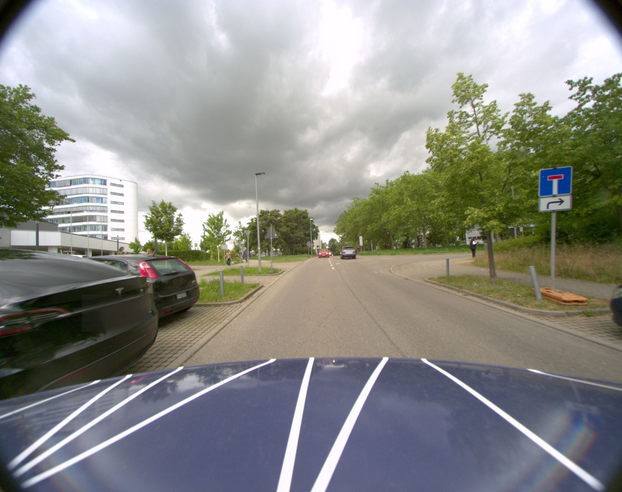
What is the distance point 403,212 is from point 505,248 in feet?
80.8

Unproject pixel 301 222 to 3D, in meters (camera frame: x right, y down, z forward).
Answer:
(-2.46, -5.94, 49.30)

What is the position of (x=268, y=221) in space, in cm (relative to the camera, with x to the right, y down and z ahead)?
(-835, -514, 4172)

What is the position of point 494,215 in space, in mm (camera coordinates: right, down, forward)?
(5024, -908, 6021)

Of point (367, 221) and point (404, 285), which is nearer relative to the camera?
point (404, 285)

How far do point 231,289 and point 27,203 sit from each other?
1866 centimetres

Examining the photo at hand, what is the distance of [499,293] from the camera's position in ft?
21.3

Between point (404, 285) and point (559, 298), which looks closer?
point (559, 298)

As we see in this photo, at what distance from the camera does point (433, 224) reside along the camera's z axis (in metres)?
7.56

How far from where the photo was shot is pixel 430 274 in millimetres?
11606

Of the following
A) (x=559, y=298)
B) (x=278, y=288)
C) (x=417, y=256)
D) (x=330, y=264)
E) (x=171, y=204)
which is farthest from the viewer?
(x=417, y=256)

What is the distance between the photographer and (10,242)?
32637 mm

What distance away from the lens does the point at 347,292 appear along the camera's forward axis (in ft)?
27.6

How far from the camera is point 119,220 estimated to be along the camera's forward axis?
79894 millimetres

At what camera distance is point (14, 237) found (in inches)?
1302

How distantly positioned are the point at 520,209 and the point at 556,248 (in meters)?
6.03

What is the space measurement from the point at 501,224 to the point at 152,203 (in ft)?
64.1

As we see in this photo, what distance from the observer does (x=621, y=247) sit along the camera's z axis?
709 cm

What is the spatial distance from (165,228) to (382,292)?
1551 cm

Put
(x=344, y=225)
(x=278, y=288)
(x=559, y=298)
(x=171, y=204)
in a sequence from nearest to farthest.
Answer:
(x=559, y=298) < (x=278, y=288) < (x=171, y=204) < (x=344, y=225)

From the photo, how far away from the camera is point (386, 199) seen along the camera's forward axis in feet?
152

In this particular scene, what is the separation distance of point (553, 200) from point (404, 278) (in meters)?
7.00
